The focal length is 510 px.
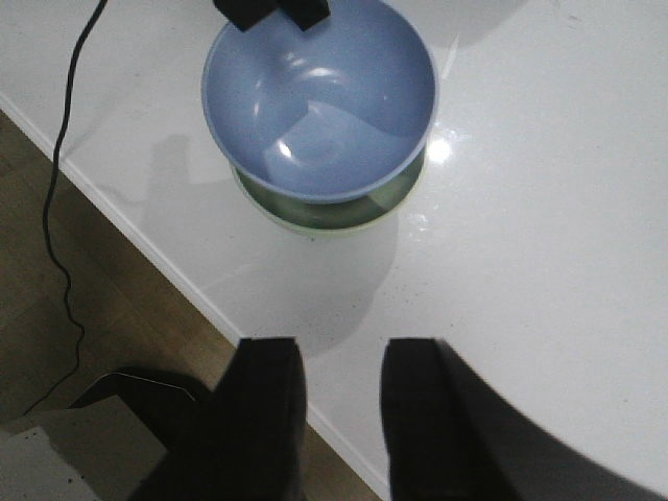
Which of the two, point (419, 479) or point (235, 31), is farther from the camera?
point (235, 31)

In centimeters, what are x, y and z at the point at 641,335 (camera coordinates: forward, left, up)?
(35.9, -21.5, -6.7)

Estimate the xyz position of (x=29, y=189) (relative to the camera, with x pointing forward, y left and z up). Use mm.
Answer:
(1171, 679, 111)

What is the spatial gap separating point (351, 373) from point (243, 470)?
11.33 inches

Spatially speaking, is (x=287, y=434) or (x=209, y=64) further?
(x=209, y=64)

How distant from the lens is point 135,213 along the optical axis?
390 mm

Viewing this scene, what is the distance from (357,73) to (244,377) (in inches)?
11.95

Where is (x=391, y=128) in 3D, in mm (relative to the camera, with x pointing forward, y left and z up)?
(351, -42, 75)

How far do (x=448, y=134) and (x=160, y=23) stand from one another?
269mm

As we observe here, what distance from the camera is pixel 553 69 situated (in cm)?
44.1

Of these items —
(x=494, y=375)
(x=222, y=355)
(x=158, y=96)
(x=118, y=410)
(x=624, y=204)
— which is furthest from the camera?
(x=222, y=355)

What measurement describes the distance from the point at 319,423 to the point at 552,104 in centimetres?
31.3

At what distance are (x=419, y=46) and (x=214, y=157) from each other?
0.182 metres

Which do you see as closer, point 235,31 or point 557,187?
point 235,31

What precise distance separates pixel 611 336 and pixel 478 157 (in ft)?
0.529

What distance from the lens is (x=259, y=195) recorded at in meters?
0.337

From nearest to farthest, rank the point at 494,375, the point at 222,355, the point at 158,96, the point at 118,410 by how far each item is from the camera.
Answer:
the point at 494,375 → the point at 158,96 → the point at 118,410 → the point at 222,355

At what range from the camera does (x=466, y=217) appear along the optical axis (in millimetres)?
390

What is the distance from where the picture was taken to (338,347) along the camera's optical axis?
1.164ft

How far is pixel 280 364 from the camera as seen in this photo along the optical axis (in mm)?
91

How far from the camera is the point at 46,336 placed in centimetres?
105.3

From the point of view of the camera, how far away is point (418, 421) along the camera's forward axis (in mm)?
83

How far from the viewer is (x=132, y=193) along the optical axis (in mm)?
396
